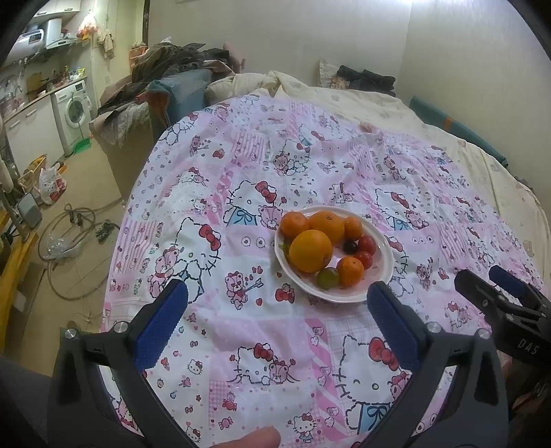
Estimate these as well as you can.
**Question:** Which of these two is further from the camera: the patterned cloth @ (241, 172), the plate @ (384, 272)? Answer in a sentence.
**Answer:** Between the patterned cloth @ (241, 172) and the plate @ (384, 272), the greater distance from the camera belongs to the patterned cloth.

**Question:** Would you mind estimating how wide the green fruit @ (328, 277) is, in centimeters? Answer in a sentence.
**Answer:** The green fruit @ (328, 277) is approximately 3.4 centimeters in width.

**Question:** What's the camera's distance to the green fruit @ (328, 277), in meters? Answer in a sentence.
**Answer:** The green fruit @ (328, 277) is at a depth of 0.284 meters.

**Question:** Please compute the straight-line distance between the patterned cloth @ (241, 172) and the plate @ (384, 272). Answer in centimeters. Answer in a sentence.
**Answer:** The patterned cloth @ (241, 172) and the plate @ (384, 272) are 35.0 centimeters apart.

